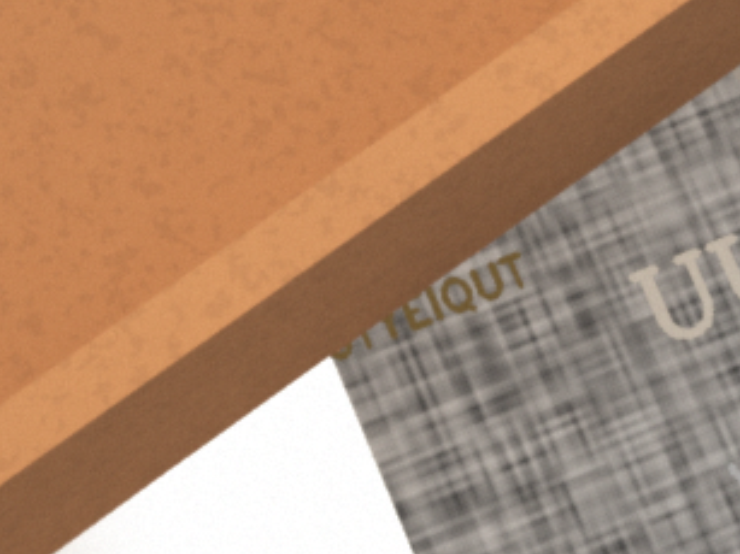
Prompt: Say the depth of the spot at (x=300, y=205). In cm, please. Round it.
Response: about 59 centimetres

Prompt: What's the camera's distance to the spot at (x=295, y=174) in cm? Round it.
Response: about 71 centimetres

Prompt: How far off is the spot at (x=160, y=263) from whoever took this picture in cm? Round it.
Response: about 70 centimetres

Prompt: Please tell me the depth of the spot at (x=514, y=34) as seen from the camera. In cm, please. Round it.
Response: about 72 centimetres

